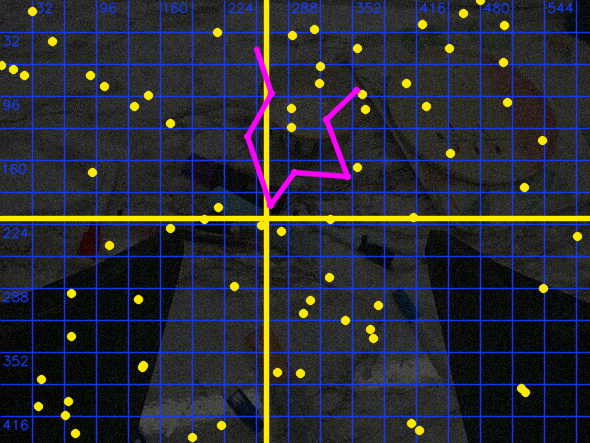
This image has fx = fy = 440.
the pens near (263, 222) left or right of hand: Left.
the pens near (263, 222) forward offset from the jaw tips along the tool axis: 15.1 cm.
